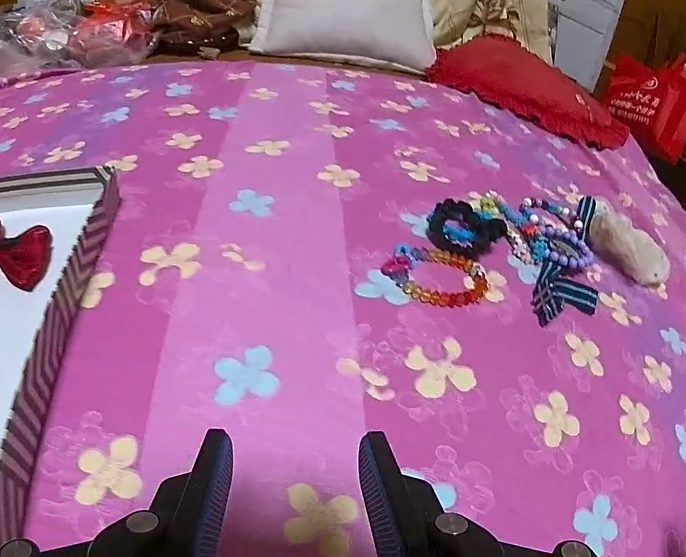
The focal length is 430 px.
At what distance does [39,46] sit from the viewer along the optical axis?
0.646 metres

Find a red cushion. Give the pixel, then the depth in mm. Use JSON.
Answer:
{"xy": [528, 91], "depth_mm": 696}

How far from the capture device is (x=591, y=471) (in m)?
0.217

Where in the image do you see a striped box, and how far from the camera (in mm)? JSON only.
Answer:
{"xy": [70, 292], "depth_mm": 220}

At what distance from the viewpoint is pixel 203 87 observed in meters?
0.542

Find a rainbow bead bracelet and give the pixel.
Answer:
[445,278]

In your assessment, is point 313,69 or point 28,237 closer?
point 28,237

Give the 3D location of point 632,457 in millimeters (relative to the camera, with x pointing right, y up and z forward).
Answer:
(206, -112, 228)

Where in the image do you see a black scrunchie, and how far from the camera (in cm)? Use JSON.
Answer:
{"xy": [459, 226], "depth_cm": 34.4}

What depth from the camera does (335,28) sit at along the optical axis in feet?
2.647

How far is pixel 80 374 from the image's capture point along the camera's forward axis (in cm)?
20.4

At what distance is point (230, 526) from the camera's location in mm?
165

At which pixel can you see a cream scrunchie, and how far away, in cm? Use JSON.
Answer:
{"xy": [632, 247], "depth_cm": 36.4}

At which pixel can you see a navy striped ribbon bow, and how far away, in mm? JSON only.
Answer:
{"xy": [563, 292], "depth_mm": 323}

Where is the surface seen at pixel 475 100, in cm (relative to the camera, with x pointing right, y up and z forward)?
(23.8, 31.9, 68.6)

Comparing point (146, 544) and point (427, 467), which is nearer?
point (146, 544)

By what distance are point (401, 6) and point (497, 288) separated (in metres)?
0.836

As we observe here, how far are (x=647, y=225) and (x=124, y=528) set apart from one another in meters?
0.654

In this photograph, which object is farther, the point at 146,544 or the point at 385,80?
the point at 385,80

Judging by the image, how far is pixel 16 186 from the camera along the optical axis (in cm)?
28.4

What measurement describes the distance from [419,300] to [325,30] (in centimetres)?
75.4

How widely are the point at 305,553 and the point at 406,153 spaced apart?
1.331 feet

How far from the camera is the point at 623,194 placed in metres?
0.530
